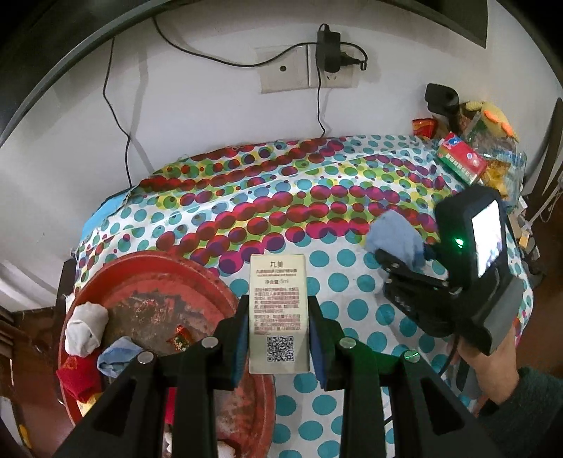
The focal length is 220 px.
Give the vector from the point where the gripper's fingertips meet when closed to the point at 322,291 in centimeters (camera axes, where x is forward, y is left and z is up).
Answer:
(10.5, -5.0, -2.0)

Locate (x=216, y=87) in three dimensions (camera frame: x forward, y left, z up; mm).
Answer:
(272, 100, 251)

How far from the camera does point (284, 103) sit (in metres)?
0.323

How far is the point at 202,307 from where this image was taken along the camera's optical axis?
0.770 feet

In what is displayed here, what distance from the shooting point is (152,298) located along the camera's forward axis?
0.243 meters

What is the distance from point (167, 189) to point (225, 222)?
0.481 feet

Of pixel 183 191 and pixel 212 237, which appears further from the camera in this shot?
pixel 183 191

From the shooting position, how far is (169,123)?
301mm

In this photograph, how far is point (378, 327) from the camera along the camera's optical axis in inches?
8.08

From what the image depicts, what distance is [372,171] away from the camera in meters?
0.338

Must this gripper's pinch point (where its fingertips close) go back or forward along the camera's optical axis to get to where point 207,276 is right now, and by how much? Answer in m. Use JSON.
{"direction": "forward", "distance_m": 0.085}

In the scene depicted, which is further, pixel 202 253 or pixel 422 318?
pixel 202 253

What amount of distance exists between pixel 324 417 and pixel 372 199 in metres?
0.296

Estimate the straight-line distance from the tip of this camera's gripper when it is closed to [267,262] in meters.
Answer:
0.035

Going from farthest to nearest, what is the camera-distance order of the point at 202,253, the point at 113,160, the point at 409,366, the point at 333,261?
the point at 113,160 > the point at 202,253 > the point at 333,261 > the point at 409,366

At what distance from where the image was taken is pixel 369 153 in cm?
36.7

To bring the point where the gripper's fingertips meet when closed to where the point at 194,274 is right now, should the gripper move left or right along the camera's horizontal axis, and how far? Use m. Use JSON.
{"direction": "left", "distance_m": 0.094}

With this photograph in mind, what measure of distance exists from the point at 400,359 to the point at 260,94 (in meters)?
0.385

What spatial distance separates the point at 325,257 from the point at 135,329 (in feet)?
0.871

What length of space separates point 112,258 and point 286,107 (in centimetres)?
39.4

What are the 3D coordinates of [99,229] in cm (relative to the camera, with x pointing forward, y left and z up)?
(29.4, 32.7, 2.5)

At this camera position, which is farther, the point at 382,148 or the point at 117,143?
the point at 382,148

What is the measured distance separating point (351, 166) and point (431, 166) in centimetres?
17.3

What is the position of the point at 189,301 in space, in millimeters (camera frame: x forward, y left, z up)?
(239, 107, -71)

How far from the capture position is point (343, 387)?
6.2 centimetres

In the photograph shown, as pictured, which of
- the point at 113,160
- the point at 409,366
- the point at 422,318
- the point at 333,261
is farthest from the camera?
the point at 113,160

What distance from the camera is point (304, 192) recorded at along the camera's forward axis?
32.0 centimetres
